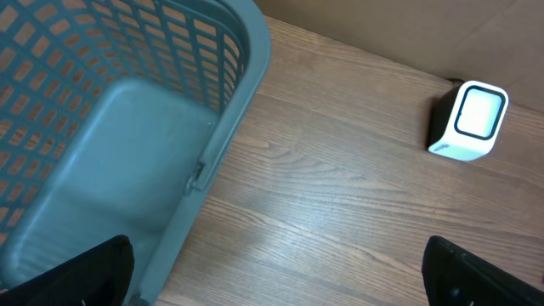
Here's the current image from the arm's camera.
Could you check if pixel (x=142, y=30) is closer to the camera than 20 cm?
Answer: no
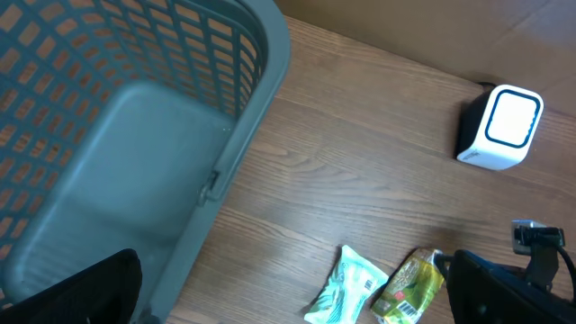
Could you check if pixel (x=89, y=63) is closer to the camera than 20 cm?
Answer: no
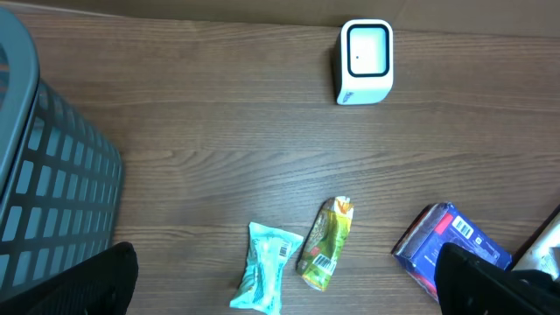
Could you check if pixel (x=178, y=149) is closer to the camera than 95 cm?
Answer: yes
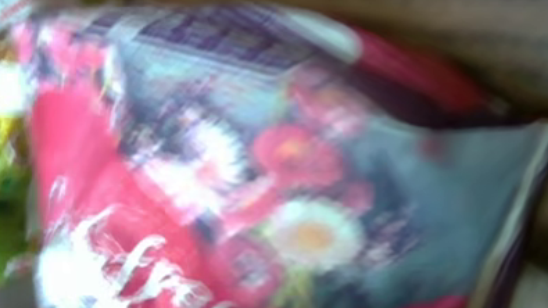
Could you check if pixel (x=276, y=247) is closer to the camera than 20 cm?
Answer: yes
